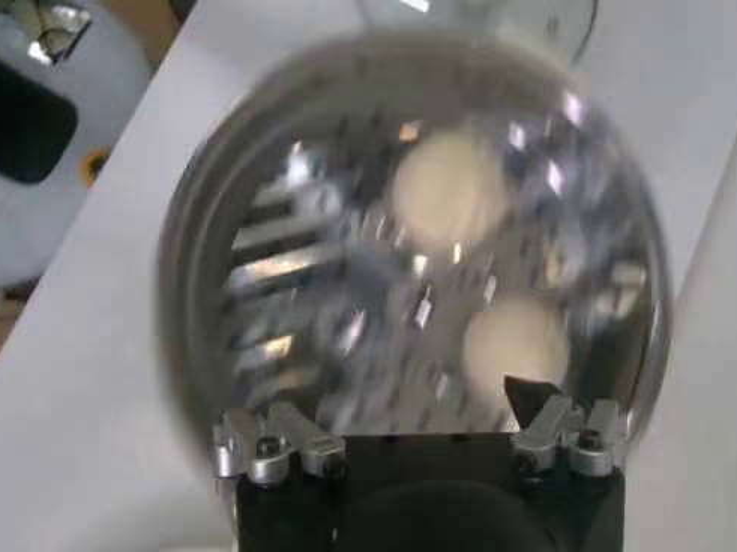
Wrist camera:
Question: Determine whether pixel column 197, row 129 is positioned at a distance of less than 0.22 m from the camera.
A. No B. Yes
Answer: A

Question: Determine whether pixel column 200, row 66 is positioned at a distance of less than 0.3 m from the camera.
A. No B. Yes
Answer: A

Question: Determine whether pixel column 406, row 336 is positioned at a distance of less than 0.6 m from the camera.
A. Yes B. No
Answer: A

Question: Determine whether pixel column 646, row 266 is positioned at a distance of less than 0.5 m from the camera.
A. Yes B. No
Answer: A

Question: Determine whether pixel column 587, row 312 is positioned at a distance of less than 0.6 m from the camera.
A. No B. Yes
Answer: B

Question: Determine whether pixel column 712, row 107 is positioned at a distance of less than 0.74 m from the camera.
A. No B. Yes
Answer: B

